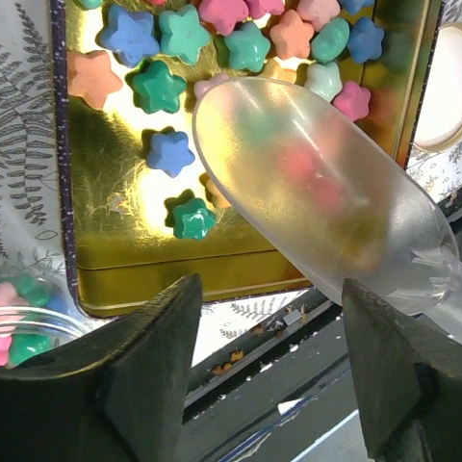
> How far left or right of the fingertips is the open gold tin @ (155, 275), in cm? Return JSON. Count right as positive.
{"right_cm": -6.6}
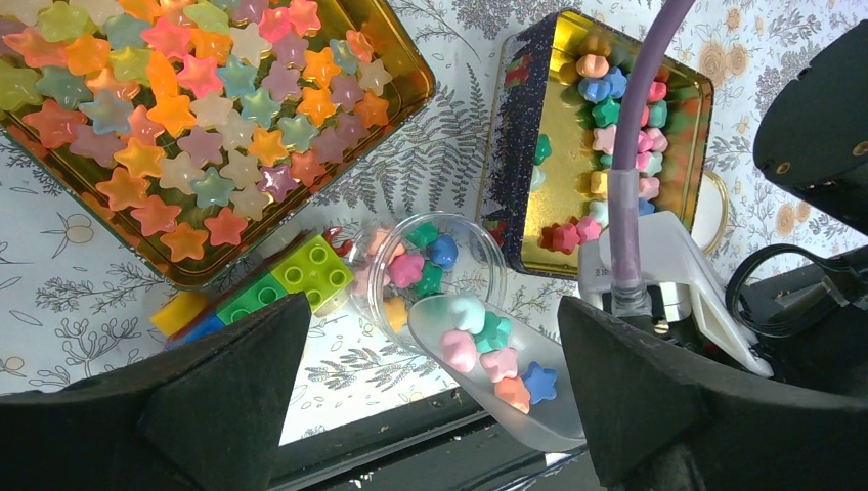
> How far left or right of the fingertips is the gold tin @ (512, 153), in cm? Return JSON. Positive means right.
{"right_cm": 5.2}
